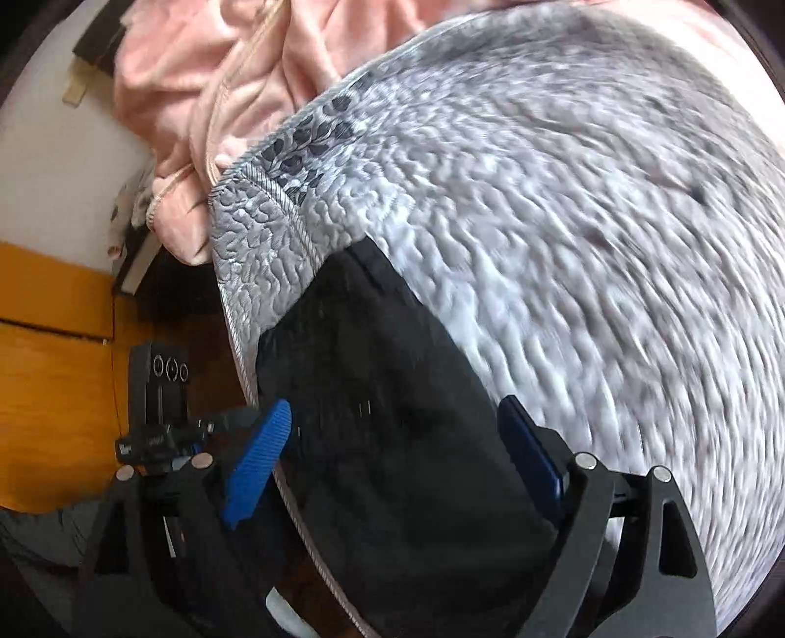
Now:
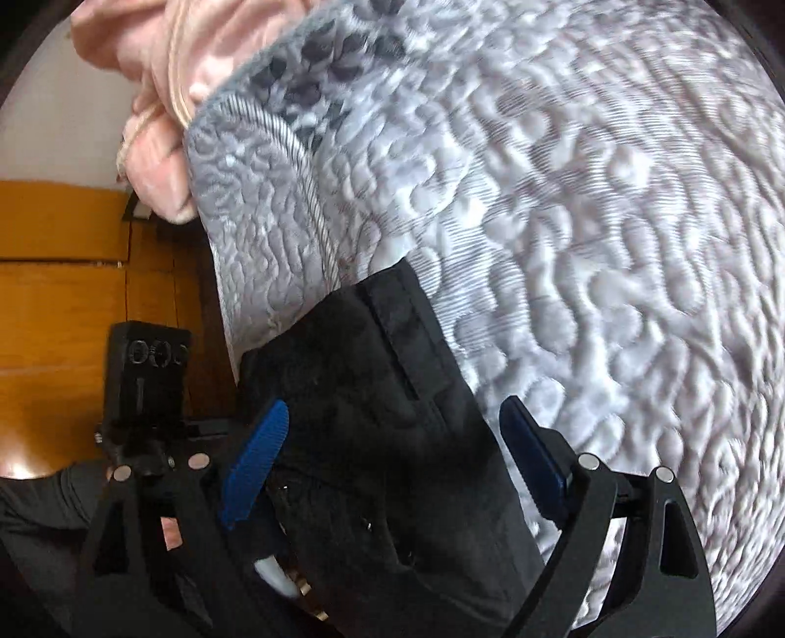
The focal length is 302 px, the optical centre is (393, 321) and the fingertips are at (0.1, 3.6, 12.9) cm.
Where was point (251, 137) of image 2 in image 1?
[256, 195]
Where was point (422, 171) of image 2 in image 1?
[371, 198]
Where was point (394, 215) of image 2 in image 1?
[358, 224]
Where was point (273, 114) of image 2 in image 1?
[271, 179]
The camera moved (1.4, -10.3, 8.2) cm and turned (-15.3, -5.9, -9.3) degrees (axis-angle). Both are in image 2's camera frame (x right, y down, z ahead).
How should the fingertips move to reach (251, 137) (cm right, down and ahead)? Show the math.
In image 1: (256, 195)
Lens distortion: too large to triangulate
Depth ≈ 17.9 cm
Right of the camera ≈ -10.8 cm
Down from the camera ≈ -14.0 cm
Offset = (right, down, depth) − fingertips = (-10.8, -14.0, 17.9) − (0.1, 3.6, 12.9) = (-10.9, -17.6, 5.0) cm
Between the fingers? no
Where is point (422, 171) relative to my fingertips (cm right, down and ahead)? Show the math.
In image 1: (371, 198)
Lens distortion: small
Corrected for the turn = (371, 198) rotated by (15.3, 5.9, 9.3) degrees = (432, 90)
Disparity in y = 90 − 171 = -81 px
Pixels from centre = 90 − 321 = -231 px
Depth = (focal length × move down − pixels from centre × move ahead) ÷ disparity = (302 × (-10.3) − (-231) × 8.2) ÷ (-81) = (-3110.6 − (-1894.2)) ÷ (-81) = -1216.4 ÷ (-81) = 15.0 cm
Right of the camera ≈ 1.6 cm
Down from the camera ≈ -8.1 cm
Offset = (right, down, depth) − fingertips = (1.6, -8.1, 15.0) − (0.1, 3.6, 12.9) = (1.5, -11.7, 2.1) cm
Between the fingers? no
